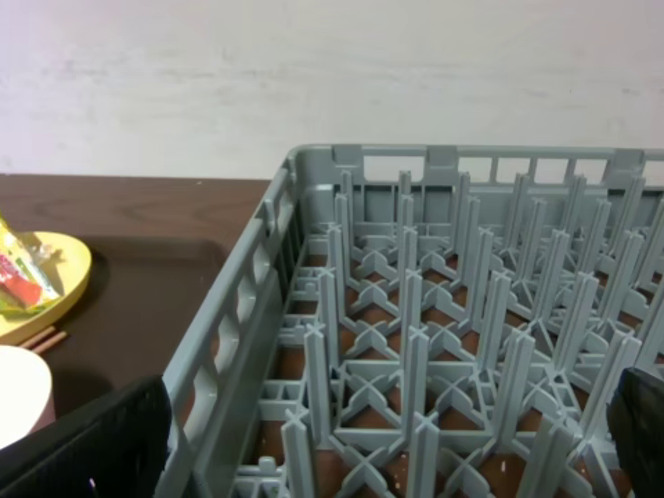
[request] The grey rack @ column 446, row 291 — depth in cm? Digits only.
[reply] 36.8
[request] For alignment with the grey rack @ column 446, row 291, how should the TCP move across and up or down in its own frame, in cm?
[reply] right by 5.1 and down by 11.5
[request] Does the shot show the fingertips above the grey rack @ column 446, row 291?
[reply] no
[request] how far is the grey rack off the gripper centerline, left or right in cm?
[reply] right by 5.1
